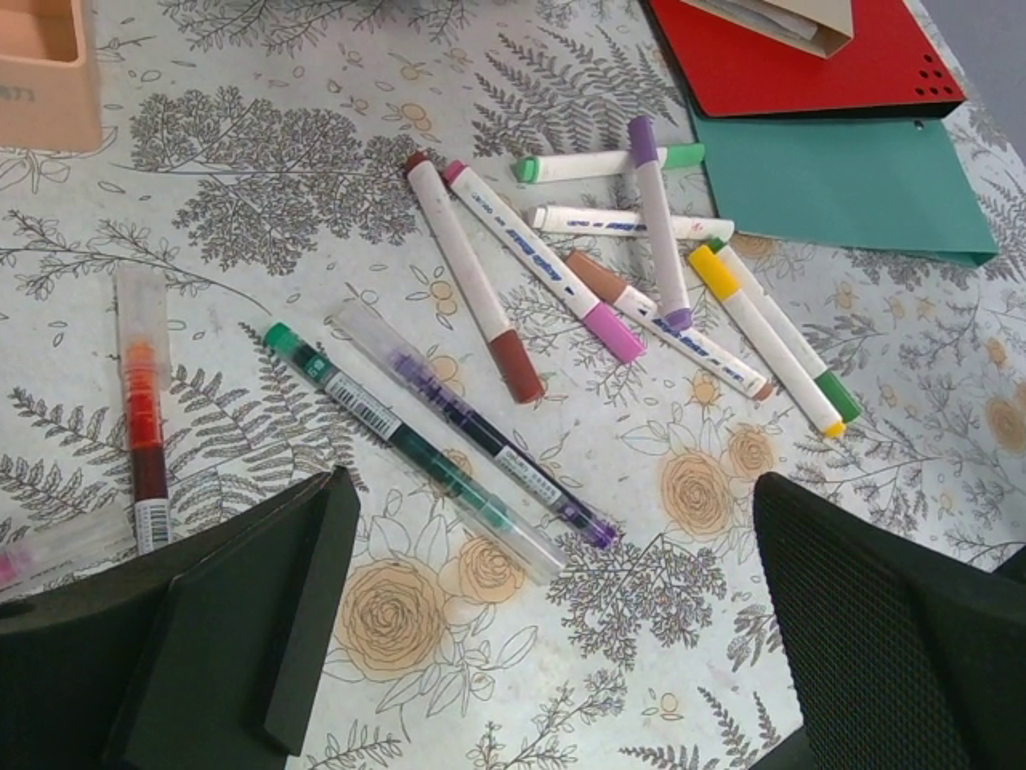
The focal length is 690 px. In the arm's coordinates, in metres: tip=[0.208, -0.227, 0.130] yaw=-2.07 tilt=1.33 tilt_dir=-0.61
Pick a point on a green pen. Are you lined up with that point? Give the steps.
Green pen: pixel (515, 536)
Where the gripper would land if lowered straight down: (408, 572)
Gap right in the image ≈ 0.038 m
Gap up in the image ≈ 0.016 m
Image right, in the arm's axes = (cos(yaw), sin(yaw)) = (cos(-2.07), sin(-2.07)) = (-0.479, -0.878)
Image up, in the arm's axes = (-sin(yaw), cos(yaw)) = (0.878, -0.479)
Move = gap right · image right + gap up · image up = 0.038 · (-0.479, -0.878) + 0.016 · (0.878, -0.479) = (-0.004, -0.041) m
Target = tip + move = (0.208, -0.227) + (-0.004, -0.041) = (0.204, -0.268) m
Distance to move = √((-0.004)² + (-0.041)²) = 0.041 m
Lined up (within 0.02 m)? 0.041 ≥ 0.02, so no
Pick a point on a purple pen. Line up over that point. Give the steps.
Purple pen: pixel (379, 340)
Where the gripper would land if lowered straight down: (408, 572)
Gap right in the image ≈ -0.022 m
Gap up in the image ≈ 0.086 m
Image right, in the arm's axes = (cos(yaw), sin(yaw)) = (cos(-2.07), sin(-2.07)) = (-0.479, -0.878)
Image up, in the arm's axes = (-sin(yaw), cos(yaw)) = (0.878, -0.479)
Move = gap right · image right + gap up · image up = -0.022 · (-0.479, -0.878) + 0.086 · (0.878, -0.479) = (0.086, -0.022) m
Target = tip + move = (0.208, -0.227) + (0.086, -0.022) = (0.294, -0.249) m
Distance to move = √(0.086² + (-0.022)²) = 0.089 m
Lined up before the move (within 0.02 m)? 0.089 ≥ 0.02, so no
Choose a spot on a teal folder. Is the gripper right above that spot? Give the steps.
Teal folder: pixel (837, 183)
Where the gripper would land if lowered straight down: (408, 572)
Gap right in the image ≈ 0.252 m
Gap up in the image ≈ 0.267 m
Image right, in the arm's axes = (cos(yaw), sin(yaw)) = (cos(-2.07), sin(-2.07)) = (-0.479, -0.878)
Image up, in the arm's axes = (-sin(yaw), cos(yaw)) = (0.878, -0.479)
Move = gap right · image right + gap up · image up = 0.252 · (-0.479, -0.878) + 0.267 · (0.878, -0.479) = (0.114, -0.349) m
Target = tip + move = (0.208, -0.227) + (0.114, -0.349) = (0.322, -0.576) m
Distance to move = √(0.114² + (-0.349)²) = 0.367 m
Lined up (within 0.02 m)? 0.367 ≥ 0.02, so no
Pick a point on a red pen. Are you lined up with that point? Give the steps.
Red pen: pixel (143, 324)
Where the gripper would land if lowered straight down: (408, 572)
Gap right in the image ≈ -0.101 m
Gap up in the image ≈ 0.072 m
Image right, in the arm's axes = (cos(yaw), sin(yaw)) = (cos(-2.07), sin(-2.07)) = (-0.479, -0.878)
Image up, in the arm's axes = (-sin(yaw), cos(yaw)) = (0.878, -0.479)
Move = gap right · image right + gap up · image up = -0.101 · (-0.479, -0.878) + 0.072 · (0.878, -0.479) = (0.112, 0.054) m
Target = tip + move = (0.208, -0.227) + (0.112, 0.054) = (0.320, -0.173) m
Distance to move = √(0.112² + 0.054²) = 0.124 m
Lined up (within 0.02 m)? 0.124 ≥ 0.02, so no
